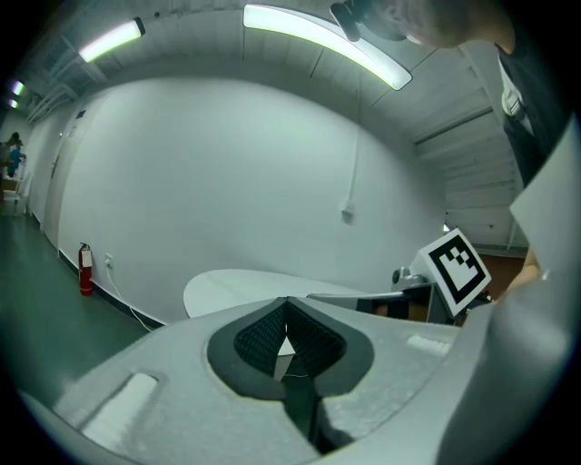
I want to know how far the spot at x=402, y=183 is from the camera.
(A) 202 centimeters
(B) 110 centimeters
B
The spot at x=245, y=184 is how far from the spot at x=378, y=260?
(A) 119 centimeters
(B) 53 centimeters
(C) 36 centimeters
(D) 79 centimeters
A
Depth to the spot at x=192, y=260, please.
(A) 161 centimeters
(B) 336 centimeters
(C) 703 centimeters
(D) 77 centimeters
D
